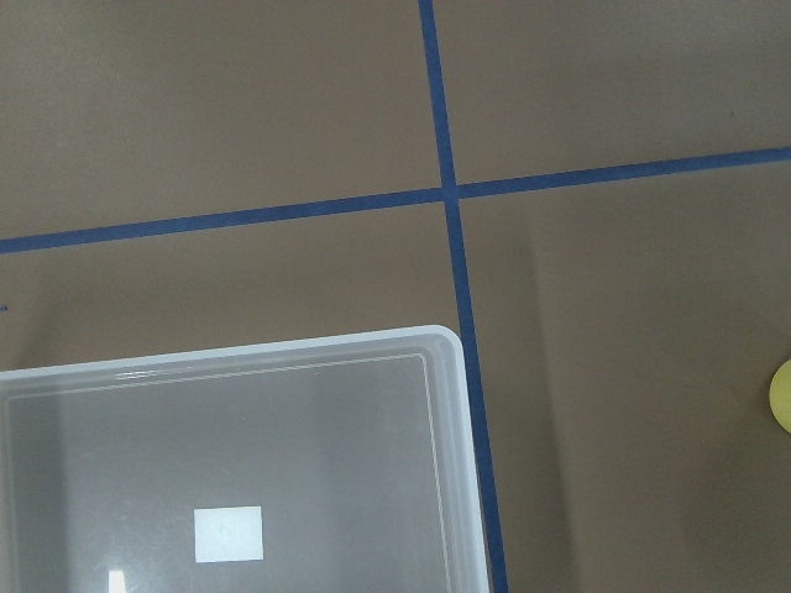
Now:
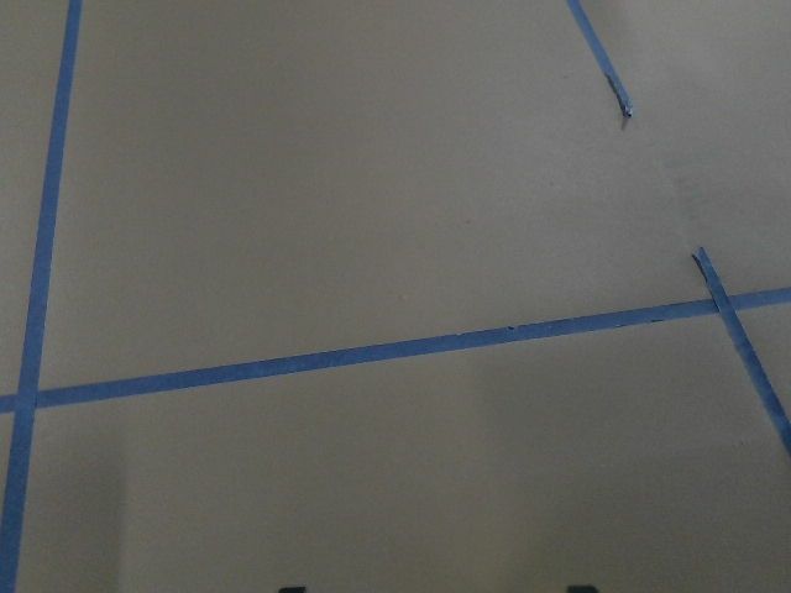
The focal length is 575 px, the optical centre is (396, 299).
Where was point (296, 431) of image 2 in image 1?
[650, 222]
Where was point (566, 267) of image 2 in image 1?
out of view
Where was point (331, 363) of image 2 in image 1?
[675, 169]
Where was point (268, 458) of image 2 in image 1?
[631, 241]
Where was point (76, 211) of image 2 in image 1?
[448, 24]
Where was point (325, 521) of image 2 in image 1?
[674, 286]
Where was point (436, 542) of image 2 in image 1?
[753, 304]
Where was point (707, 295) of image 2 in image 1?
out of view
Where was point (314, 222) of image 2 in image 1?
[655, 38]
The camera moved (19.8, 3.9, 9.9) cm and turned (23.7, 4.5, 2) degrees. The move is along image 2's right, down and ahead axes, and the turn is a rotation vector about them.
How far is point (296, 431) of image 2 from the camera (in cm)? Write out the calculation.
Same point in image 1: (650, 222)
Lens distortion: small
Corrected for the turn = (650, 222) rotated by (-23.7, -4.5, -2) degrees = (605, 455)
Disparity in x = 605 − 296 = 309 px
Pixels from centre = 605 − 396 = 209 px
Depth = (focal length × move right − pixels from centre × move ahead) / disparity = (575 × 19.8 − 209 × 9.9) / 309 = (11385 − 2069.1) / 309 = 9315.9 / 309 = 30.1 cm
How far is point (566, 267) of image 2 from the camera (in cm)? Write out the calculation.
Same point in image 1: out of view, so can't triangulate
Depth by eye ≈ 35.7 cm
